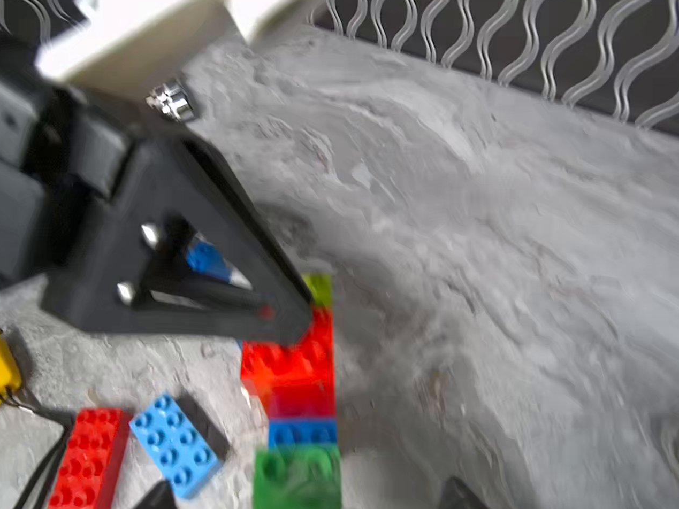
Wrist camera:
So in this shot, is the blue brick near (171, 440) right or left of the small green brick near (296, 488)?
left

Toward the blue brick near (171, 440): does the small green brick near (296, 488) go closer to the camera or farther from the camera?
farther

